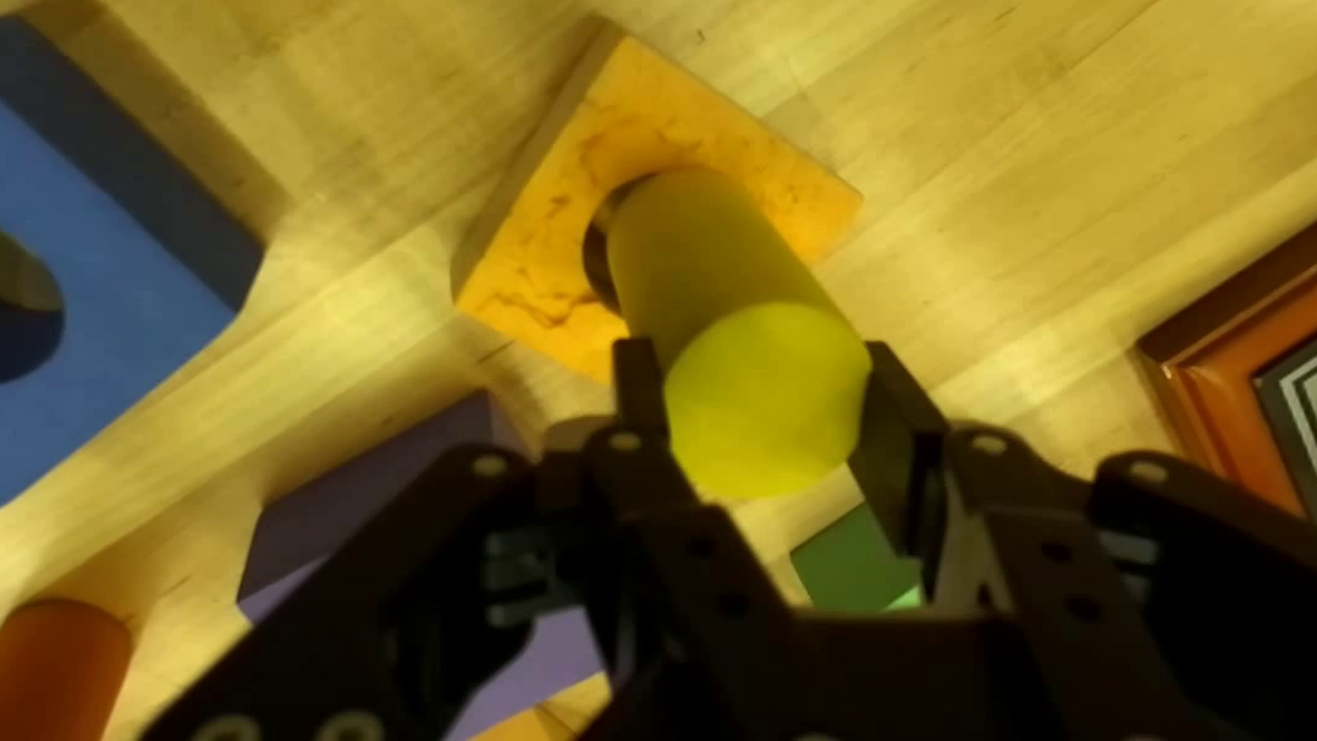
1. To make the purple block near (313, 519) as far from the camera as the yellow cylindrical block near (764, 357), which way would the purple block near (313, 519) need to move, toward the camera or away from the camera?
toward the camera
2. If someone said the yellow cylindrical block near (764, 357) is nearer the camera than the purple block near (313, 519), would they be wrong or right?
right
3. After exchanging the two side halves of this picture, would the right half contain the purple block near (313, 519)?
yes
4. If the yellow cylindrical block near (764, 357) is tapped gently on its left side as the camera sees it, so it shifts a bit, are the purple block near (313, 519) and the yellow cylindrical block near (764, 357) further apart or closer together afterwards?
further apart
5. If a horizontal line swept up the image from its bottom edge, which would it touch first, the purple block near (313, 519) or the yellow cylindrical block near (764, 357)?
the purple block
